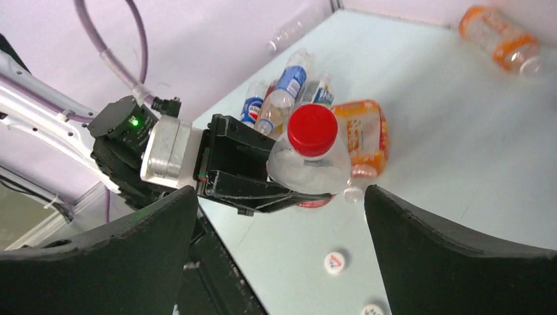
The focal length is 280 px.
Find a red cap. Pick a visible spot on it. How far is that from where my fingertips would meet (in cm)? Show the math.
Where the fingertips would meet: pixel (279, 191), depth ≈ 14.9 cm
Red cap: pixel (312, 128), depth ≈ 17.1 cm
Ahead = object depth − fingertip depth = 17.1 − 14.9 = 2.2 cm
Right of the fingertips ≈ 2.0 cm
Down from the fingertips ≈ -3.6 cm
Distance = √(ahead² + right² + down²) = √(2.2² + 2.0² + (-3.6)²) = 4.7 cm
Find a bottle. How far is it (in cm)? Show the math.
Pixel: (511, 45)
Opposite edges: (492, 57), (515, 24)
Size in pixels = √((515 − 492)² + (57 − 24)²) = 40 px
Actual size ≈ 7.0 cm
Distance = focal length × actual size ÷ size in pixels = 280 × 7.0 ÷ 40 = 49.0 cm
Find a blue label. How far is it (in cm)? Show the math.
Pixel: (291, 82)
Opposite edges: (282, 75), (301, 86)
Size in pixels = √((301 − 282)² + (86 − 75)²) = 22 px
Actual size ≈ 4.7 cm
Distance = focal length × actual size ÷ size in pixels = 280 × 4.7 ÷ 22 = 59.8 cm
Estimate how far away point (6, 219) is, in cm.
71.0
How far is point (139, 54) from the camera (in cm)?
69.9
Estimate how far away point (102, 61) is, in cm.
66.1
